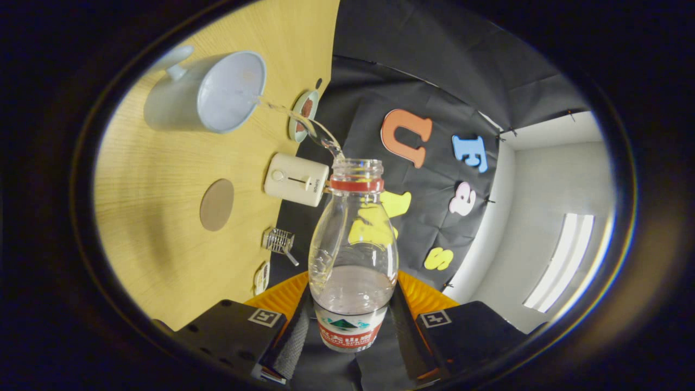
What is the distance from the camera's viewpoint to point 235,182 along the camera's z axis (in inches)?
10.31

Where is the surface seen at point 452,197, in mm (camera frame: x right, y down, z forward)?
(646, -33, 1021)

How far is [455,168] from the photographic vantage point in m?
0.977

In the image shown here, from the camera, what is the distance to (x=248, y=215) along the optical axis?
1.193ft

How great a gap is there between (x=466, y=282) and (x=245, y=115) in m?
2.065

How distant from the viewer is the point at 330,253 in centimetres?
9.5

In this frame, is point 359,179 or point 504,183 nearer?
point 359,179

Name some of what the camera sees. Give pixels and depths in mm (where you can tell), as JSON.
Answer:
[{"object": "clear plastic bottle", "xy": [353, 245]}, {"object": "pale blue cup", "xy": [217, 92]}, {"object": "wooden table", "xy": [157, 228]}, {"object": "thin clear stream", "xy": [308, 123]}, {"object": "round brown coaster", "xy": [217, 205], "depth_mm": 209}, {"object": "little wire basket", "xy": [279, 240]}]

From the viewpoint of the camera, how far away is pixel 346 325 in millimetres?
93

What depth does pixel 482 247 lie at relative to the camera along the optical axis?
4.300 ft

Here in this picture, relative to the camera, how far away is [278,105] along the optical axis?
303mm

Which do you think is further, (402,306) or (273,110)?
(273,110)

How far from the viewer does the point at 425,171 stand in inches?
36.29

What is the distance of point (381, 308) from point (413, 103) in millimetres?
1054

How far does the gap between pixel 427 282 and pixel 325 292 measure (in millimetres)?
1384

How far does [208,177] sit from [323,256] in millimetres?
202

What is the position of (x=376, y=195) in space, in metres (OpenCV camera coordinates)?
(0.014, -0.004, 0.101)

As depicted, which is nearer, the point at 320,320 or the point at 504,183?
the point at 320,320
